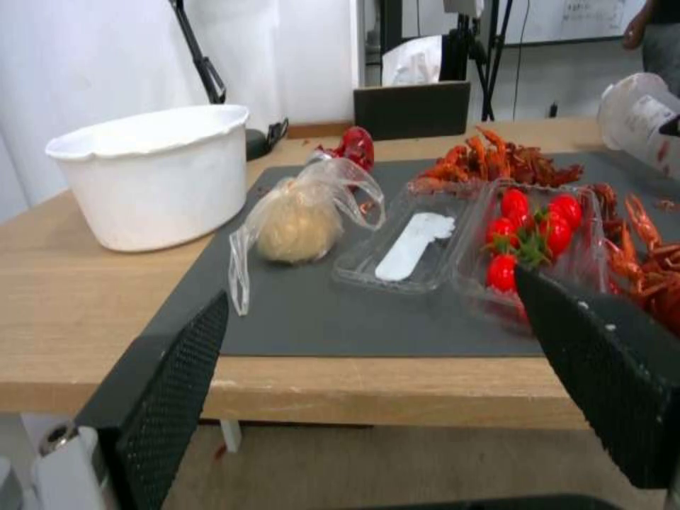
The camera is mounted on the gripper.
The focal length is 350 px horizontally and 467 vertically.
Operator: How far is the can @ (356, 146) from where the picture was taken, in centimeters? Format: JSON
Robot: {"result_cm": 49.8}
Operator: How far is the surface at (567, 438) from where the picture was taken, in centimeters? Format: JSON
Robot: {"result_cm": 111.8}
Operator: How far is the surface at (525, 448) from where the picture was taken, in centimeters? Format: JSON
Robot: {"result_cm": 110.3}
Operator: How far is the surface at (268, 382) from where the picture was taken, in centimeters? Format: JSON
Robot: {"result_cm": 23.0}
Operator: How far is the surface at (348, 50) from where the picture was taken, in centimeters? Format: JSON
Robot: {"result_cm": 72.1}
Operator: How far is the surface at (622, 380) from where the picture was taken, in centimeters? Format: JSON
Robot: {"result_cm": 7.4}
